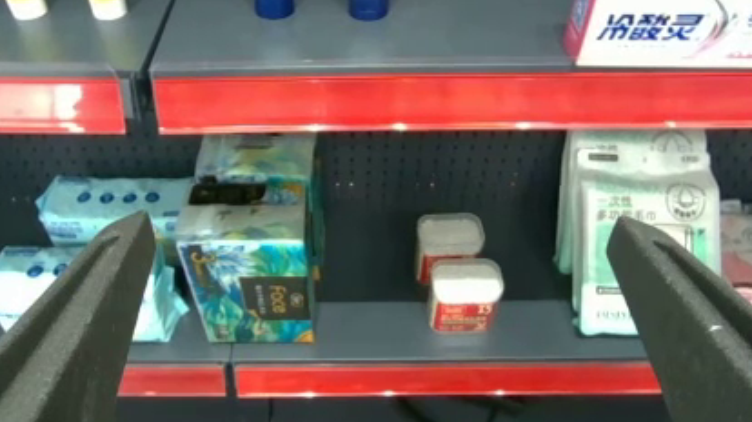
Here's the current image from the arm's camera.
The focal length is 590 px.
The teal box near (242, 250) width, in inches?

5.0 in

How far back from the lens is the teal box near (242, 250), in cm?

60.1 cm

